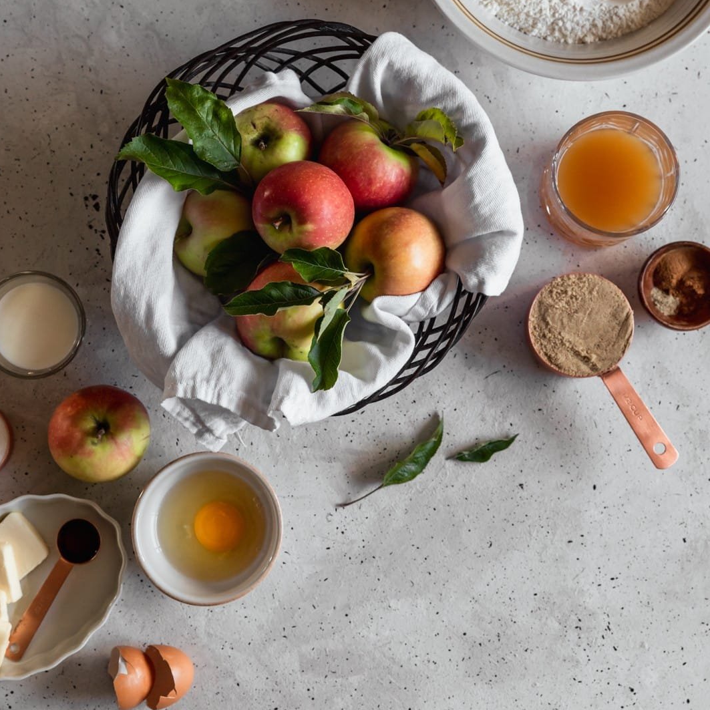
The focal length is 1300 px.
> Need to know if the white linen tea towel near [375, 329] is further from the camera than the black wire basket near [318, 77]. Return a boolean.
false
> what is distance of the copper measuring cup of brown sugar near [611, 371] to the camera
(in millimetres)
963 mm
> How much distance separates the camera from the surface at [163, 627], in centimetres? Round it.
99 cm
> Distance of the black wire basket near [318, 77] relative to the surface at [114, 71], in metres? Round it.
0.16 m
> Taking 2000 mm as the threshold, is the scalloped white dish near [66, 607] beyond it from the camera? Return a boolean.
false
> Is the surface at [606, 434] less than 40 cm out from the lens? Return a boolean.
false
